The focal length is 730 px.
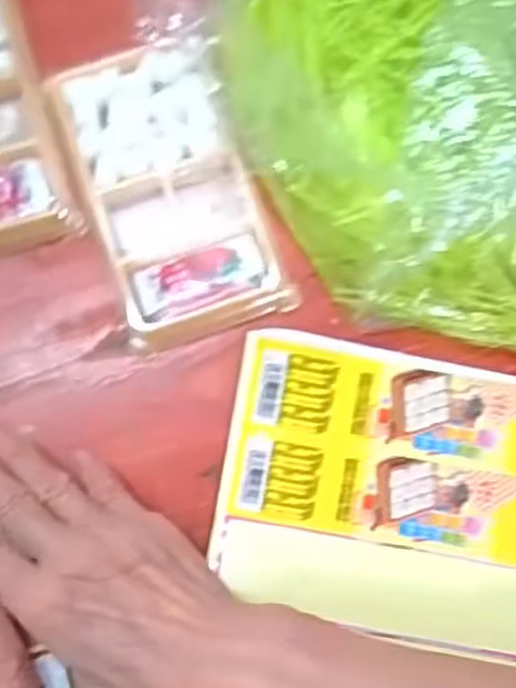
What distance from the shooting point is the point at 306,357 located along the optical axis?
340 mm

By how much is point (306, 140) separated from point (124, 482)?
174mm

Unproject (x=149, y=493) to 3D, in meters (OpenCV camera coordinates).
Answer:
(-0.049, 0.069, 0.325)

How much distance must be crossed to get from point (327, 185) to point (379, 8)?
80mm

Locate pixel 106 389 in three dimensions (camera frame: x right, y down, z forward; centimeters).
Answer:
(-6.9, 2.4, 33.9)

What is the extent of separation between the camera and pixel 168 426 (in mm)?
336

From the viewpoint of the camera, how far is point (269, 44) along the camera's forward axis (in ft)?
1.20

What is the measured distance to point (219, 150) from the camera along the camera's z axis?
0.36 m

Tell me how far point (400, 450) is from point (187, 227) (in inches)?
5.55

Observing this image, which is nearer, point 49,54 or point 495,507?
point 495,507

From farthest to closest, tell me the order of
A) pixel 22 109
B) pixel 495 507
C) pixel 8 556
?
pixel 22 109 → pixel 495 507 → pixel 8 556

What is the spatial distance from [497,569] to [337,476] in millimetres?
82

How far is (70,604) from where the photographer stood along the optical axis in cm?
26.2

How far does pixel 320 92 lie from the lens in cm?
36.1

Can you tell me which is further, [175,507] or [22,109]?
[22,109]

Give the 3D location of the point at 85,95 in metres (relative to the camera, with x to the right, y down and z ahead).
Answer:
(-0.078, -0.107, 0.370)

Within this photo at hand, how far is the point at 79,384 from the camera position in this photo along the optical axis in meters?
0.34

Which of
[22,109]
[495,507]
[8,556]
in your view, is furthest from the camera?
[22,109]

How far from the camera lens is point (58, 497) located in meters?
0.30

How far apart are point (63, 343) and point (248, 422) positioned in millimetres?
94

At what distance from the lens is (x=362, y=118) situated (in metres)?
0.35

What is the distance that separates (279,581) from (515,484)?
115 mm

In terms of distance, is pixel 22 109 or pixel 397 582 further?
pixel 22 109
